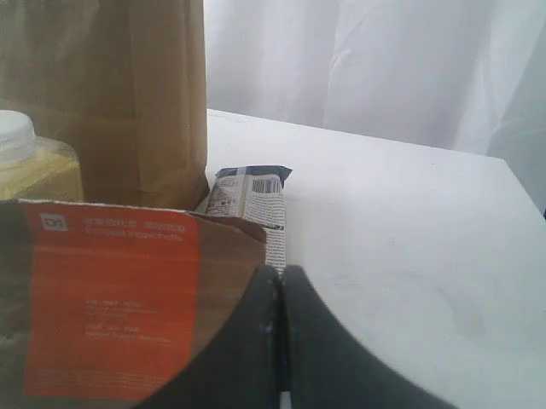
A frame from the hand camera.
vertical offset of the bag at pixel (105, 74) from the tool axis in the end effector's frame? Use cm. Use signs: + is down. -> -4.2
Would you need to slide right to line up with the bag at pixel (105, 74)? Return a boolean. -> false
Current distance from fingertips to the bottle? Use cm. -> 23.0
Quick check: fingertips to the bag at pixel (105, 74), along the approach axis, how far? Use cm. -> 22.0
